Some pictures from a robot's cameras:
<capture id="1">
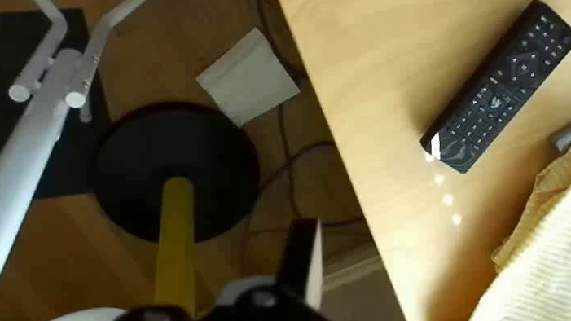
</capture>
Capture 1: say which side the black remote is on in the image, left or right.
right
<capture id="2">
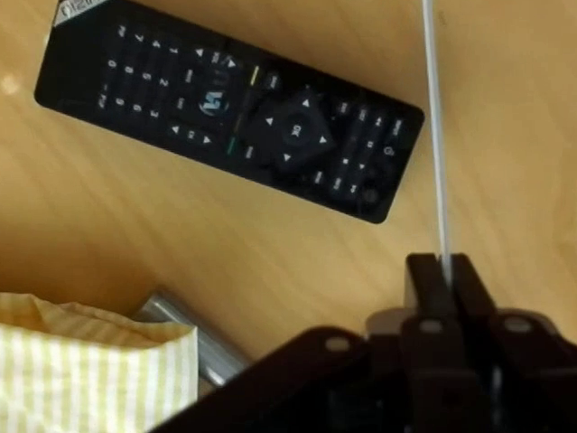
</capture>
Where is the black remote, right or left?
left
